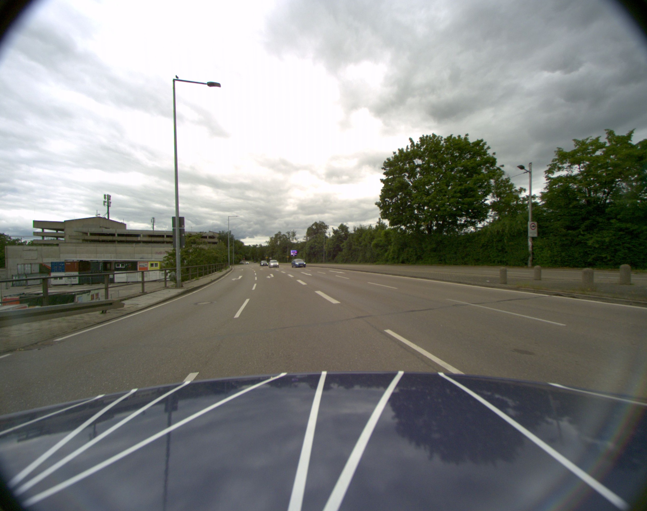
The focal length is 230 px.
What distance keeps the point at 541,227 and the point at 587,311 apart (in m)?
18.3

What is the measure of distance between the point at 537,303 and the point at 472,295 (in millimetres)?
2000

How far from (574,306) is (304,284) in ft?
37.3

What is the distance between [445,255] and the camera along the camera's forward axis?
88.3 feet

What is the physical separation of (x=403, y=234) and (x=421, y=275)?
18.6 meters

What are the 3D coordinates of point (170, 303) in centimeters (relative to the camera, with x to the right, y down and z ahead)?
(-648, 190, 955)

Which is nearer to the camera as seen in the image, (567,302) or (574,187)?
(567,302)

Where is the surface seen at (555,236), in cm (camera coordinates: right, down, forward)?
(1838, -175, 1807)

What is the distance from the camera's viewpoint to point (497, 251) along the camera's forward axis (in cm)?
2098

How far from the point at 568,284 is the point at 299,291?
39.6ft

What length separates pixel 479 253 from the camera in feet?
74.3

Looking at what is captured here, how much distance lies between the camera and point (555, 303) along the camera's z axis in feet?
22.8

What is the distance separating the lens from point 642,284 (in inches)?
379

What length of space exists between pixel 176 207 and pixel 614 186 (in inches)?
1145

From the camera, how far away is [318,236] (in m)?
64.7

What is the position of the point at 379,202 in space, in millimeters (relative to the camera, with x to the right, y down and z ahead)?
(7039, -7074, 29024)

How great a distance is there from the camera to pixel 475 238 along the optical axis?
23834mm

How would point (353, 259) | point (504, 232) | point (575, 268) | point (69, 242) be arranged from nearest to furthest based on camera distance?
point (575, 268) < point (504, 232) < point (353, 259) < point (69, 242)

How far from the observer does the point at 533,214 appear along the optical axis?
19.4 m

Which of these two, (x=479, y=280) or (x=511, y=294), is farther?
(x=479, y=280)

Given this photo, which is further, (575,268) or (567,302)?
(575,268)

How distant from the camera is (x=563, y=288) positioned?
8855mm

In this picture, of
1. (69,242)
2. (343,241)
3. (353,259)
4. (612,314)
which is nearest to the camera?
(612,314)
